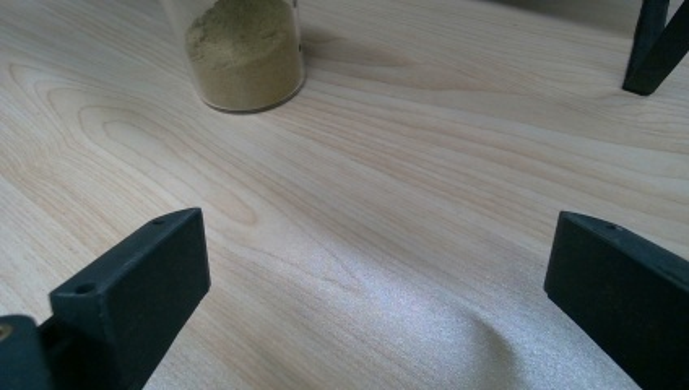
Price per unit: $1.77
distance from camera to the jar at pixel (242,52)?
13.0 cm.
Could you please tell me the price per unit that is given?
The price per unit is $1.77.
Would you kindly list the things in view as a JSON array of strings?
["clear container of brownish powder", "wood-grain surface", "black gripper jaws", "black angled object"]
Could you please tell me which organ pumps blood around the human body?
The heart pumps blood around the human body.
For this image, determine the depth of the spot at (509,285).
9.9 cm.
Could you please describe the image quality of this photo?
Slightly soft and grainy
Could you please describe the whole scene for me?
A clear container partly filled with brownish powder stands on a pale wood-grain surface, cut off by the top edge of the photo. Two black gripper jaws reach in from the lower left and right. Part of a black angled object shows at the upper right, and light reflects off the surface near the bottom.
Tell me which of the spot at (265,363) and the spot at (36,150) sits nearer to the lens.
The spot at (265,363).
